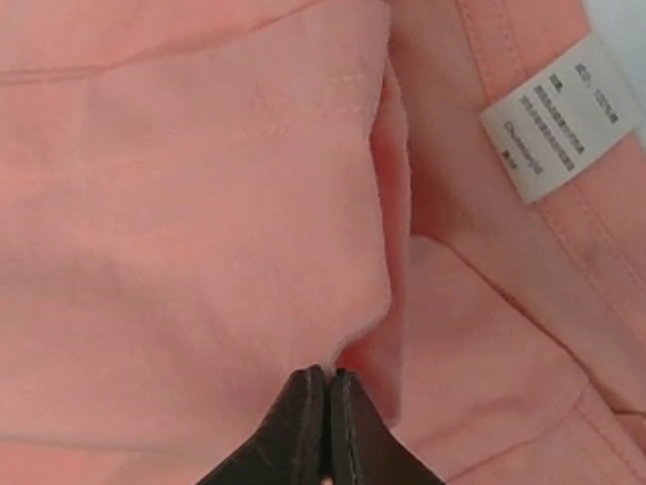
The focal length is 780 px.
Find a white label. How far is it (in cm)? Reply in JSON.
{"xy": [577, 107], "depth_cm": 18.9}
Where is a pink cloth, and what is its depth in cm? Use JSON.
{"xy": [185, 167], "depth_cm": 19.9}
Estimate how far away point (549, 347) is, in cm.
20.5
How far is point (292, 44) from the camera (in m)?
0.18
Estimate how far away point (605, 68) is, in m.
0.19
